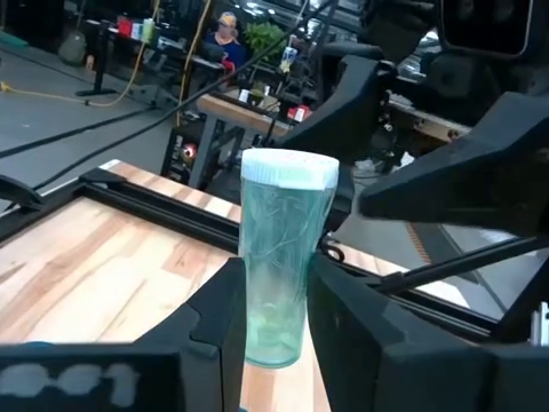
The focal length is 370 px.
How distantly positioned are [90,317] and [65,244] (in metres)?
0.141

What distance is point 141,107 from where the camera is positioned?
4.699 metres

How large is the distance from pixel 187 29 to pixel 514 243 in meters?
4.653

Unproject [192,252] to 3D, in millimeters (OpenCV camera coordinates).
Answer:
(-127, 72, 565)

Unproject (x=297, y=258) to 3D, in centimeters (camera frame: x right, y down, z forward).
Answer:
(0.6, 1.4, 10.3)

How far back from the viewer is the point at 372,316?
70 millimetres

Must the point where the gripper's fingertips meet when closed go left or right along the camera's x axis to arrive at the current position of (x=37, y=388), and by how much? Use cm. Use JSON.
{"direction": "left", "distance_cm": 2.5}

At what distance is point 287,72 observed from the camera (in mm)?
2246

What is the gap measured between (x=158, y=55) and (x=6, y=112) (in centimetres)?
200.5

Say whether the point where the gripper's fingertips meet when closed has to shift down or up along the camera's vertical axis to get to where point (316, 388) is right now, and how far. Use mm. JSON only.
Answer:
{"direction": "down", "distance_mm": 181}

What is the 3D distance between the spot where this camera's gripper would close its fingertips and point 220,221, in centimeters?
55.6

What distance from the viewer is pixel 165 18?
14.376 ft

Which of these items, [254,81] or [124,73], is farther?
[124,73]

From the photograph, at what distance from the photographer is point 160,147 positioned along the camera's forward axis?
369.2cm

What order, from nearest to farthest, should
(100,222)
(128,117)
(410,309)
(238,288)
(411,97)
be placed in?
(238,288) → (411,97) → (100,222) → (410,309) → (128,117)

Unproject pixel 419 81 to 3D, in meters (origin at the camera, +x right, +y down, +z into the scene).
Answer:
(0.080, -0.069, 0.213)

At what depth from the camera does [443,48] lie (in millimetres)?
206

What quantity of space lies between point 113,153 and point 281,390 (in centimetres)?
317.2

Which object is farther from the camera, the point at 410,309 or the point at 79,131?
the point at 79,131

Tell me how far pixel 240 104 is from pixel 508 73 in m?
2.065

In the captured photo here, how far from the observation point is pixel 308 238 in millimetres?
102

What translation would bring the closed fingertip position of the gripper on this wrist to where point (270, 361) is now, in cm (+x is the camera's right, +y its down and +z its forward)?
(-0.3, 2.7, 0.2)

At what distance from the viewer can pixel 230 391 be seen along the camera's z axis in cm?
7.2

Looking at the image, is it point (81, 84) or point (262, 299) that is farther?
point (81, 84)

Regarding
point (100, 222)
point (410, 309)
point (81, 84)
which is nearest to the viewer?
point (100, 222)

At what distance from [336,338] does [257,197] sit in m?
0.041

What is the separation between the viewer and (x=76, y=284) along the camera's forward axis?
16.43 inches
